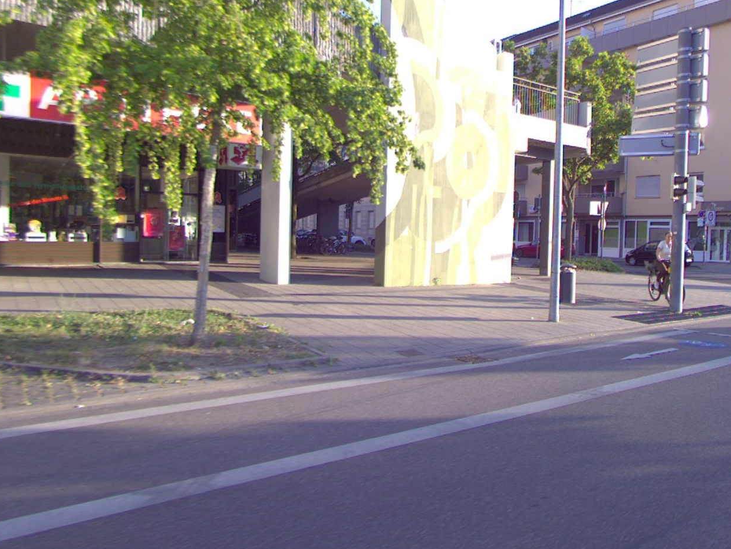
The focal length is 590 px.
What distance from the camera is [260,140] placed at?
9.68 m

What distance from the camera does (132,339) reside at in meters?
8.07

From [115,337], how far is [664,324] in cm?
945

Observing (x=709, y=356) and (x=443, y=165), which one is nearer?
(x=709, y=356)

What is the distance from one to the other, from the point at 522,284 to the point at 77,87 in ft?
44.4

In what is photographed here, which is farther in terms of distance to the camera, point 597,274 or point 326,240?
point 326,240

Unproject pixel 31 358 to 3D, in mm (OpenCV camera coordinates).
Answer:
(-3776, 910, 6930)

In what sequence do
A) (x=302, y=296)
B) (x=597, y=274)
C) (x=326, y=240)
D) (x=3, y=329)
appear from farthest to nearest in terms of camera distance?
(x=326, y=240) > (x=597, y=274) > (x=302, y=296) > (x=3, y=329)

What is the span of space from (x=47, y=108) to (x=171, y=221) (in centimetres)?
896

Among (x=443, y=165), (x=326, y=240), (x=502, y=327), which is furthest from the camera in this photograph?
(x=326, y=240)

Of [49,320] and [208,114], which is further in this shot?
[49,320]

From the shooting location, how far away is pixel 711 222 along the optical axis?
32319mm

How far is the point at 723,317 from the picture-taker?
1202cm

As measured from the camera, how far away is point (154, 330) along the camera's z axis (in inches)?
351

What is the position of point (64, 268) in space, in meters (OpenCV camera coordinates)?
(-8.12, -0.18, 16.40)

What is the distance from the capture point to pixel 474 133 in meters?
16.8

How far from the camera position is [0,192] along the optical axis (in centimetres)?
1746

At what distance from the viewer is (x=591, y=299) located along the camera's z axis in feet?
46.9

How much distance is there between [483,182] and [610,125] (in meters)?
7.80

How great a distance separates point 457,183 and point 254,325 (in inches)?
356

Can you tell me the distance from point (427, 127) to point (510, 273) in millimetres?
6471

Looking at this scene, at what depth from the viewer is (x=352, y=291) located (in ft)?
45.0

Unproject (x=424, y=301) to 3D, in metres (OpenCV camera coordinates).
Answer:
(1.29, 0.57, 12.65)
